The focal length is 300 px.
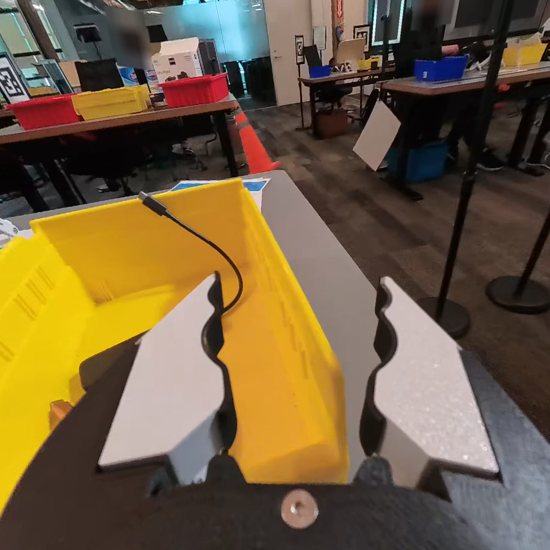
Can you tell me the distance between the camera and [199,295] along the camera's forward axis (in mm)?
116

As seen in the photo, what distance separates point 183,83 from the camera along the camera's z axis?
156.0cm

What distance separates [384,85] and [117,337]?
8.264ft

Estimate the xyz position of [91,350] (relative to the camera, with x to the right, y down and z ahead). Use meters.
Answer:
(-0.175, 0.076, 0.301)

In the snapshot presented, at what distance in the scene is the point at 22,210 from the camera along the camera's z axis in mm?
2891

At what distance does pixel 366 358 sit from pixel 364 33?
5508mm

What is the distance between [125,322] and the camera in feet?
1.083

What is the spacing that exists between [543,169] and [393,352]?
125.47 inches

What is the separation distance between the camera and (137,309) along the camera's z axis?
13.61 inches

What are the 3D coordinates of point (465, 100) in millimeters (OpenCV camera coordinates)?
(1182, -1053, 1860)

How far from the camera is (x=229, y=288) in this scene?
0.351m

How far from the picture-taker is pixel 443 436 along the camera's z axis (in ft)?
0.193

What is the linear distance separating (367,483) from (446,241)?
1920 mm

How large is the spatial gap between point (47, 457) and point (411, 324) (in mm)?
98

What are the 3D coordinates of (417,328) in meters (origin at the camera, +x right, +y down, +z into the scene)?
(0.046, 0.018, 0.091)

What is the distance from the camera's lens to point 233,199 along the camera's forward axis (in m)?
0.348

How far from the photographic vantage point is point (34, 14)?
5231 mm

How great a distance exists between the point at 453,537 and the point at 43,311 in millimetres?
332
